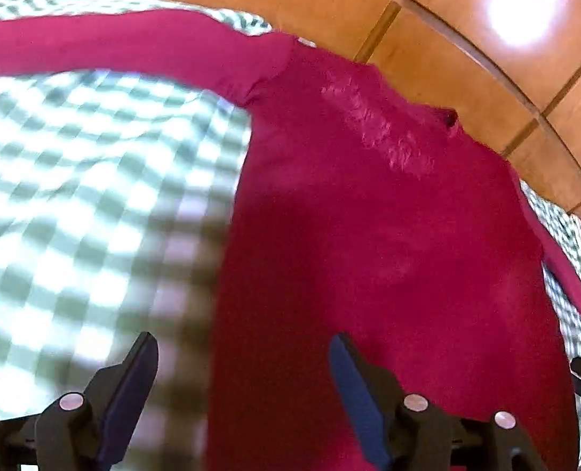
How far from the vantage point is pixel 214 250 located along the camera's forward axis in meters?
0.164

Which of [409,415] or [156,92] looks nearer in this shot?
[409,415]

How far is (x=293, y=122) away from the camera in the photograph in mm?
243

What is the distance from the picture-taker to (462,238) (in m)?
0.250

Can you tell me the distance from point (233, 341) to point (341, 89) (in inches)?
10.20

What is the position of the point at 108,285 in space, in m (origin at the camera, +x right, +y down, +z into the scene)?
(-0.080, 0.022, 0.128)

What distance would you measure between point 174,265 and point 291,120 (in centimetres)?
15.0

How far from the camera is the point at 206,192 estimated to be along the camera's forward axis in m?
0.183

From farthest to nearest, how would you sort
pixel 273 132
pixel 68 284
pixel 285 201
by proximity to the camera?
pixel 273 132, pixel 285 201, pixel 68 284

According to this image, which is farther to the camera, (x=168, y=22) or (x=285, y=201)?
(x=168, y=22)

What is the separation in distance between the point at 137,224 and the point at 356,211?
134 mm

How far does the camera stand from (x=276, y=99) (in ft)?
0.827

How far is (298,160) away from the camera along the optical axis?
220 millimetres

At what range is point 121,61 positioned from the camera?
223 mm

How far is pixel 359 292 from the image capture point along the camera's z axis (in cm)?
17.6

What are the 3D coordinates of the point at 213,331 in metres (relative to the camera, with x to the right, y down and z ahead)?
(-0.034, 0.043, 0.139)

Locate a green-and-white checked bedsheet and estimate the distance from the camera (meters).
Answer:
[2, 220], 0.121 meters

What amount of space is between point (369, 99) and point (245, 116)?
14.1cm
